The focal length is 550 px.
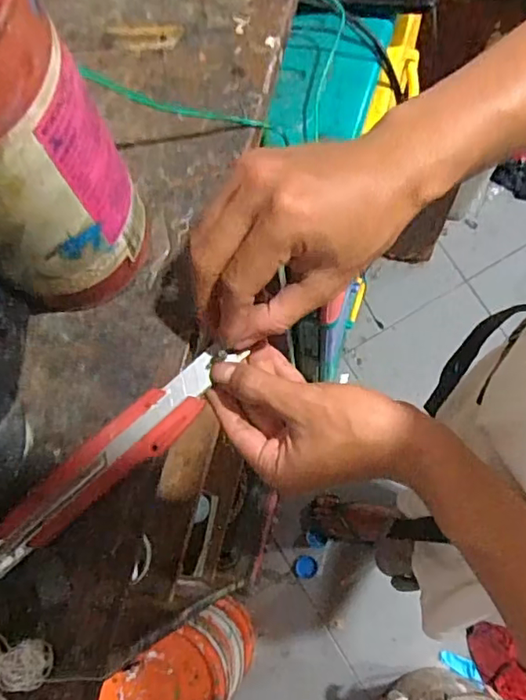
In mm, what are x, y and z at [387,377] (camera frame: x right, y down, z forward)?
(355, 93, 1523)

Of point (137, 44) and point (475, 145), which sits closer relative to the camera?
point (475, 145)

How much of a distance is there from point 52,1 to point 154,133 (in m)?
0.138

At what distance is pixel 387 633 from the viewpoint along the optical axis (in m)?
1.252

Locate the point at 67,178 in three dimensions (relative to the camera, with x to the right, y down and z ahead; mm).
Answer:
(-86, -72, 278)

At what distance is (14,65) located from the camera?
0.756ft

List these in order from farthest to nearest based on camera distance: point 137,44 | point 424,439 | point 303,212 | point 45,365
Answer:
1. point 137,44
2. point 45,365
3. point 424,439
4. point 303,212

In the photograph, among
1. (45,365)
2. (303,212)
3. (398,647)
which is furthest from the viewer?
(398,647)

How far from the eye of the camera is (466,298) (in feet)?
5.083

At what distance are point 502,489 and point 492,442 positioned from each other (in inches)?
2.08

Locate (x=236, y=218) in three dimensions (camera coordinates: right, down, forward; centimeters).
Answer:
(-1.1, -6.1, 29.6)

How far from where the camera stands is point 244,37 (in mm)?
428

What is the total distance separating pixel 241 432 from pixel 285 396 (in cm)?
4.4

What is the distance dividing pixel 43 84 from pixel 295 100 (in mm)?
440

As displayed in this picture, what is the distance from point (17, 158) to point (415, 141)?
0.649 feet

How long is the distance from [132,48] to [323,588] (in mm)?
1219

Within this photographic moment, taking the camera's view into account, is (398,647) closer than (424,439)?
No

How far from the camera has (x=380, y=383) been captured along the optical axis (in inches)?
59.55

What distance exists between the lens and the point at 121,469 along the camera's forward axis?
0.329 metres

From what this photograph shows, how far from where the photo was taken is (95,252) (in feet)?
1.072

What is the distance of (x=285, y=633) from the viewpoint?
1.270 meters

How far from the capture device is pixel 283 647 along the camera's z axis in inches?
49.61
